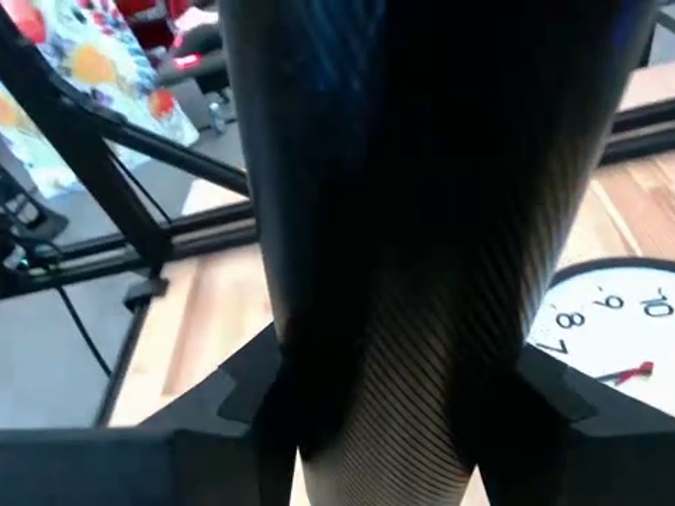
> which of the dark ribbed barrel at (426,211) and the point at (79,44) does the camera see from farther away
the point at (79,44)
